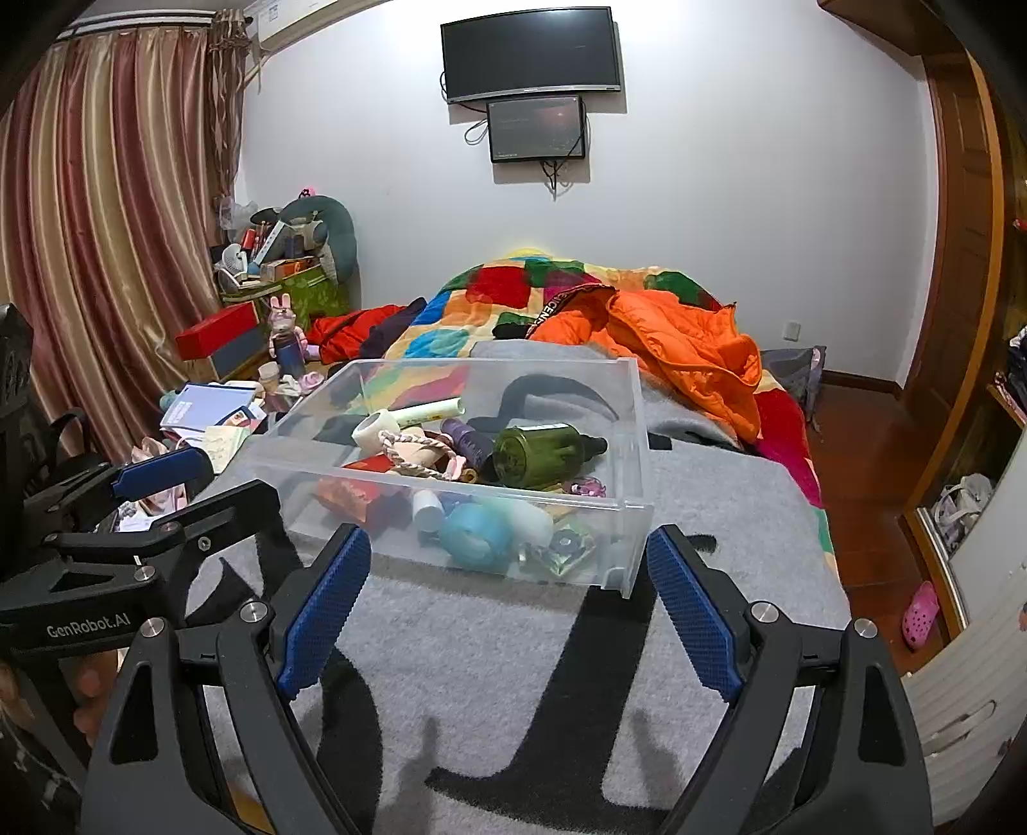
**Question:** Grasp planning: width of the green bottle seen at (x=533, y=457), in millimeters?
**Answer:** about 39 mm

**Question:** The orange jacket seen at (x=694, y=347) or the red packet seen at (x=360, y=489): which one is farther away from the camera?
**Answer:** the orange jacket

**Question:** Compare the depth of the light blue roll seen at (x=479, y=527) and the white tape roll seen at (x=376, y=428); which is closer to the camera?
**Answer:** the light blue roll

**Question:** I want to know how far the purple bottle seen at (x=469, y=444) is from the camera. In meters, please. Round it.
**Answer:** about 0.30 m

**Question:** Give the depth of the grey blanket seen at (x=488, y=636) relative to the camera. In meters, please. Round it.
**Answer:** about 0.19 m

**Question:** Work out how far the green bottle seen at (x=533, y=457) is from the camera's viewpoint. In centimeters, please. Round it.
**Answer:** about 25 cm

